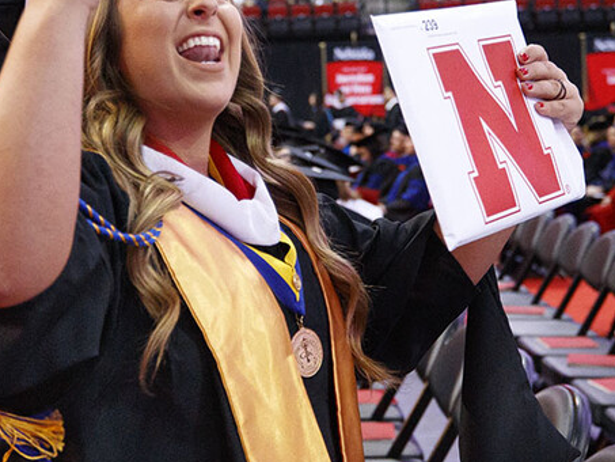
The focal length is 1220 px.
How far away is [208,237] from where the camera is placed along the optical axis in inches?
52.9

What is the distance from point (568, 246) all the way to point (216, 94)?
5.74m

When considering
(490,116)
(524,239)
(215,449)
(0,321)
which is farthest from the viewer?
(524,239)

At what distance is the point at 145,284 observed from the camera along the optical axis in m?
1.25

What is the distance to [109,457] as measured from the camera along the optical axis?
1.22 m

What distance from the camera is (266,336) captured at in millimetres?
1322

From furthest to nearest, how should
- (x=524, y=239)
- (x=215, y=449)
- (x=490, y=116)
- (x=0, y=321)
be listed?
(x=524, y=239) → (x=490, y=116) → (x=215, y=449) → (x=0, y=321)

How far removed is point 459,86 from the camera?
60.0 inches

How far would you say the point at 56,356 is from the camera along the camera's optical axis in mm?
1108

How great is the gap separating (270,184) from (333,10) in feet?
57.9

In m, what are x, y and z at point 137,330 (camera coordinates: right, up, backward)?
(-0.17, -0.10, -1.26)

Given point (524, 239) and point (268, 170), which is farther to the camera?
point (524, 239)

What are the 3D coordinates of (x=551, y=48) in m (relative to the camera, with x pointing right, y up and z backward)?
(3.58, 2.67, -17.73)

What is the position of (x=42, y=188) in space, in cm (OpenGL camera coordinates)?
(-23, 4, -106)

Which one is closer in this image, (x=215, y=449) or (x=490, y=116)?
(x=215, y=449)

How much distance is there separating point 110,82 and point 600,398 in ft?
11.5

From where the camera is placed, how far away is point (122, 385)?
49.0 inches

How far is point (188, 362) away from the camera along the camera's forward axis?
50.1 inches

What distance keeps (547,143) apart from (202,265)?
1.77 ft

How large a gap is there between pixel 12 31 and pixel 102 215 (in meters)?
0.34

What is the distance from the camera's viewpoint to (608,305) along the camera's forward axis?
315 inches

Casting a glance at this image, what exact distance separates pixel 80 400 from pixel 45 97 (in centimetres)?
32

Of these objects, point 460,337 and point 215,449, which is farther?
point 460,337
